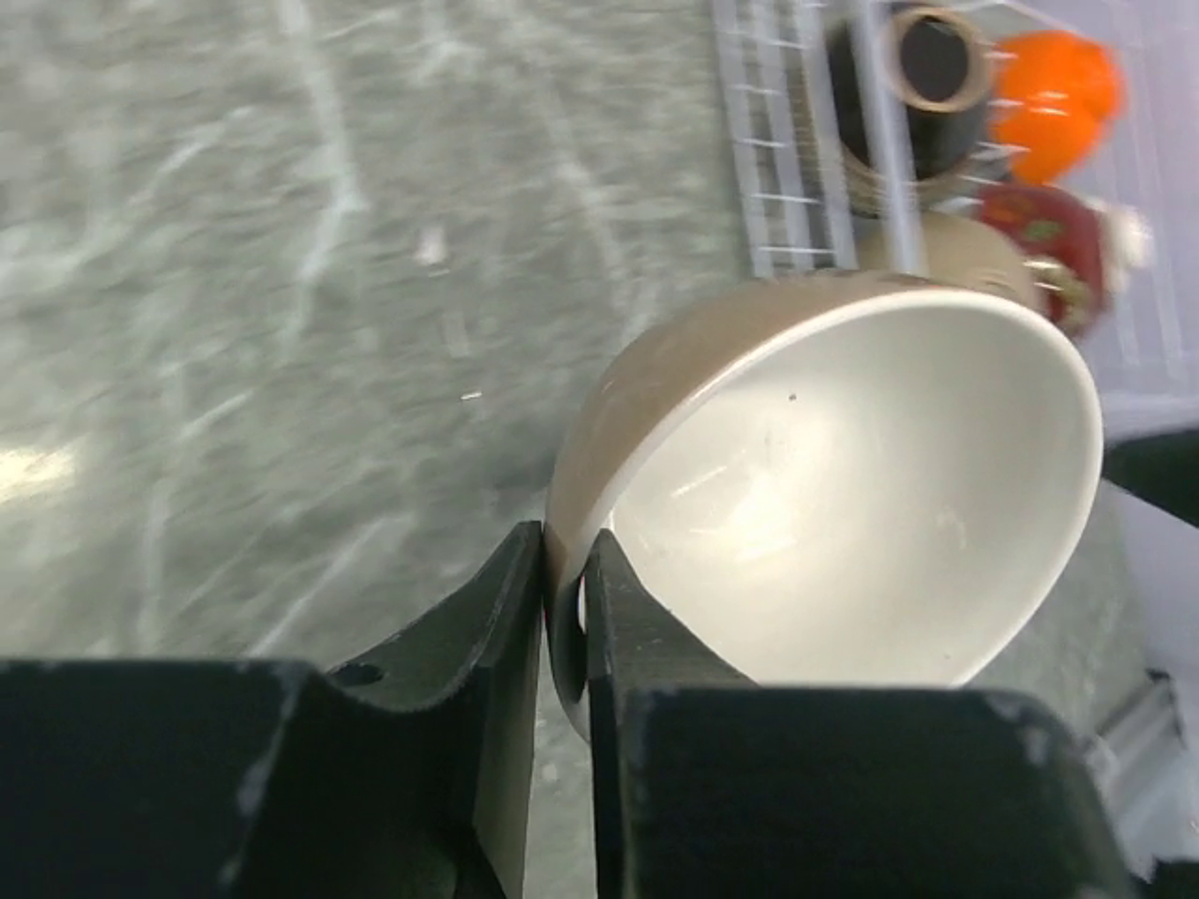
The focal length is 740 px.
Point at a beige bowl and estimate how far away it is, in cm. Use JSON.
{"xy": [838, 467], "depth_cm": 18.5}
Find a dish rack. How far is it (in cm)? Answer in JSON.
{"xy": [1143, 351], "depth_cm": 64.0}
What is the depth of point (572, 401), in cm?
34.2
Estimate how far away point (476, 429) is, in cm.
31.4
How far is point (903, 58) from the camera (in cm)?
34.5
